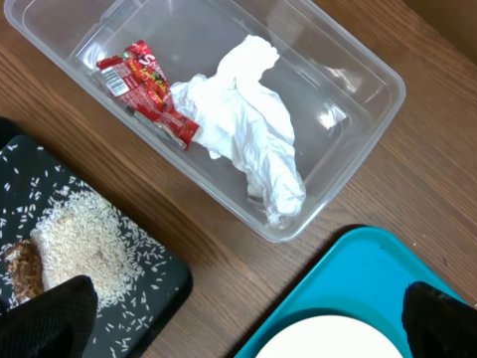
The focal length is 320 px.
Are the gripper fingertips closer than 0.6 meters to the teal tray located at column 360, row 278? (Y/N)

Y.

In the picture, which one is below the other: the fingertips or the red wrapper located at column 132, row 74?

The fingertips.

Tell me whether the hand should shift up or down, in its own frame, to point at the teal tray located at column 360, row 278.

Down.

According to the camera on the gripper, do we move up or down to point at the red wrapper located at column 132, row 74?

Up.

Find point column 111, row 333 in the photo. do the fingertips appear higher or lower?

Higher.

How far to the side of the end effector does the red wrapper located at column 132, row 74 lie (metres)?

Left by 0.130 meters.

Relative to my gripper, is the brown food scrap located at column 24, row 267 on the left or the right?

Left.

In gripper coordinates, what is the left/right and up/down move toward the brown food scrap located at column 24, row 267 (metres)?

Left by 0.230 meters, down by 0.149 meters.

